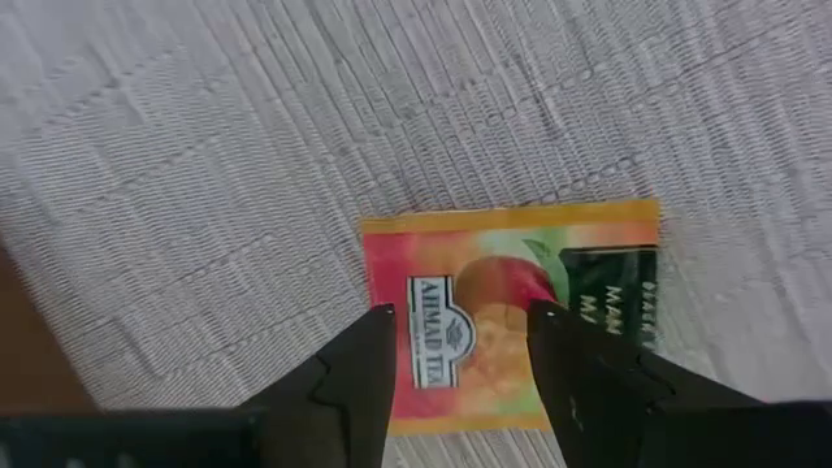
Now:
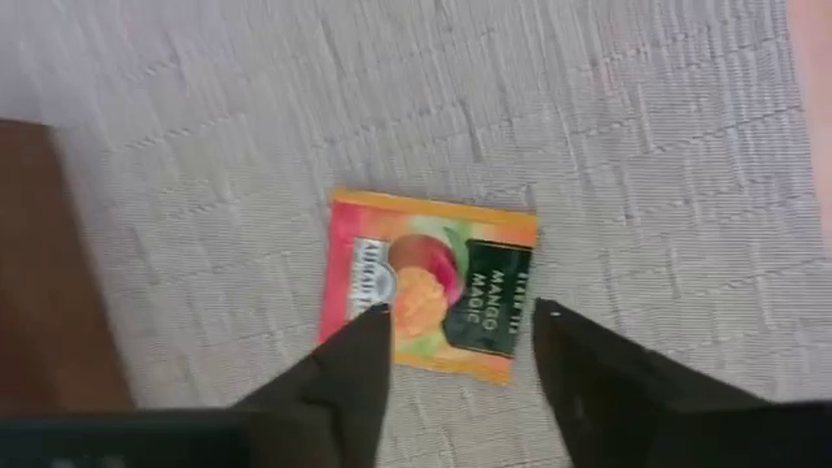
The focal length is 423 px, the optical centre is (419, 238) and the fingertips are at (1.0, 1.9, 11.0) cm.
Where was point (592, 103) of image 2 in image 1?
[712, 16]
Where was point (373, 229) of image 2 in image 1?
[426, 262]
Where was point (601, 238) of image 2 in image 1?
[751, 212]
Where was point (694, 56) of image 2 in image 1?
out of view
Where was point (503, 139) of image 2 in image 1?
[586, 98]
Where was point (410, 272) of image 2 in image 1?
[490, 312]
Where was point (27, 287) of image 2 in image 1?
out of view
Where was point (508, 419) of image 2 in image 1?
out of view
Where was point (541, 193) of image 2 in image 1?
[654, 164]
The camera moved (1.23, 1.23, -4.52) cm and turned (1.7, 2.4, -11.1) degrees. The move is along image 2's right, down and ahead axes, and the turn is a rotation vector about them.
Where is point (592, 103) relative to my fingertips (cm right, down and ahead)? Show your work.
Same point in image 1: (712, 16)
Lens distortion: small
Corrected for the turn = (712, 16) rotated by (-1.7, -2.4, 11.1) degrees = (717, 94)
Shift in x = 717 − 592 = 125 px
Pixels from centre = 717 − 419 = 298 px
Depth = (focal length × move right − pixels from centre × move ahead) / shift = (423 × 1.23 − 298 × (-4.52)) / 125 = (520.29 − (-1346.96)) / 125 = 1867.25 / 125 = 14.9 cm
Right of the camera = (x − centre x) × depth / focal length = (592 − 419) × 14.9 / 423 = 6.1 cm
Down from the camera = (y − centre y) × depth / focal length = (103 − 238) × 14.9 / 423 = -4.8 cm
Offset = (right, down, depth) − fingertips = (6.1, -4.8, 14.9) − (1.0, 1.9, 11.0) = (5.1, -6.7, 3.9) cm
Between the fingers? no
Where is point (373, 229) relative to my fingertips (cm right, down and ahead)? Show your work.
Same point in image 1: (426, 262)
Lens distortion: small
Corrected for the turn = (426, 262) rotated by (-1.7, -2.4, 11.1) degrees = (402, 274)
Shift in y = 274 − 229 = 45 px
Pixels from centre = 274 − 238 = 36 px
Depth = (focal length × move down − pixels from centre × move ahead) / shift = (423 × 1.23 − 36 × (-4.52)) / 45 = (520.29 − (-162.72)) / 45 = 683.01 / 45 = 15.2 cm
Right of the camera = (x − centre x) × depth / focal length = (373 − 419) × 15.2 / 423 = -1.7 cm
Down from the camera = (y − centre y) × depth / focal length = (229 − 238) × 15.2 / 423 = -0.3 cm
Offset = (right, down, depth) − fingertips = (-1.7, -0.3, 15.2) − (1.0, 1.9, 11.0) = (-2.7, -2.2, 4.2) cm
Between the fingers? no
